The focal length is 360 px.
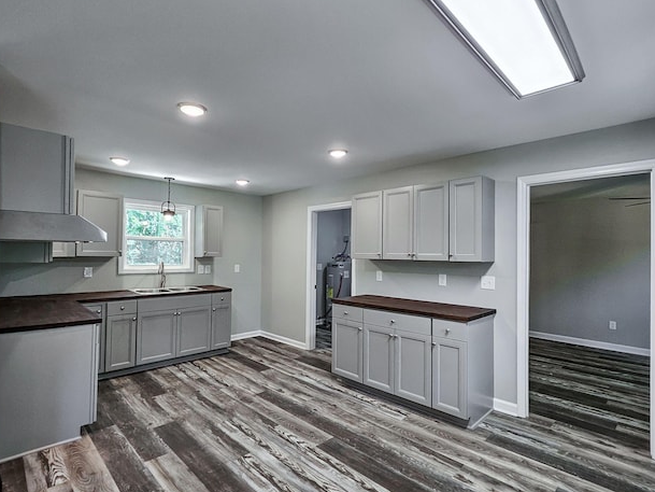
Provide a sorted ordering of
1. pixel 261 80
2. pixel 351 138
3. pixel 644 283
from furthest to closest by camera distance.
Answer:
1. pixel 644 283
2. pixel 351 138
3. pixel 261 80

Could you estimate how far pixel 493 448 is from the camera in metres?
2.57

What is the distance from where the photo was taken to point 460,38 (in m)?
1.47

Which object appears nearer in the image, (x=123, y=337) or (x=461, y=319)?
(x=461, y=319)

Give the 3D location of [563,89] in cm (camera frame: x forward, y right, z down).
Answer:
(210, 140, -93)

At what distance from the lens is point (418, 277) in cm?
387

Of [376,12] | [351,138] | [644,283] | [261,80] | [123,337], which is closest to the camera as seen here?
[376,12]

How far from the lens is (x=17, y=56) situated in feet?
6.15

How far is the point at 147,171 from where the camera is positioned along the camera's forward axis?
14.5 ft

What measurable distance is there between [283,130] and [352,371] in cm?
248

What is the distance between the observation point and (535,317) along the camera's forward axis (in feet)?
20.0

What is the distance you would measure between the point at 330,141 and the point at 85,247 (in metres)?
3.10

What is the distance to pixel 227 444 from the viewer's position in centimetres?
261

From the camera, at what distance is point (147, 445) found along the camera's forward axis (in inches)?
102

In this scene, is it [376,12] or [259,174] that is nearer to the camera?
[376,12]

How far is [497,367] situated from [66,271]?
15.7 feet

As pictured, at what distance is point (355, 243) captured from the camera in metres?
4.11

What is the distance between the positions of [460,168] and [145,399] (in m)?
3.81

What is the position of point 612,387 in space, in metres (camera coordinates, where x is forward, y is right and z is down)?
(3.78, 3.08, 1.52)

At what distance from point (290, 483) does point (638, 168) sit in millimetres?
3229

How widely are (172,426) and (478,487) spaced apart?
7.49 feet

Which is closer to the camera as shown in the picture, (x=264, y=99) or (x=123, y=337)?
(x=264, y=99)

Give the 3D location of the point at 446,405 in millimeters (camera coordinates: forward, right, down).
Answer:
(2958, 1003, 1336)
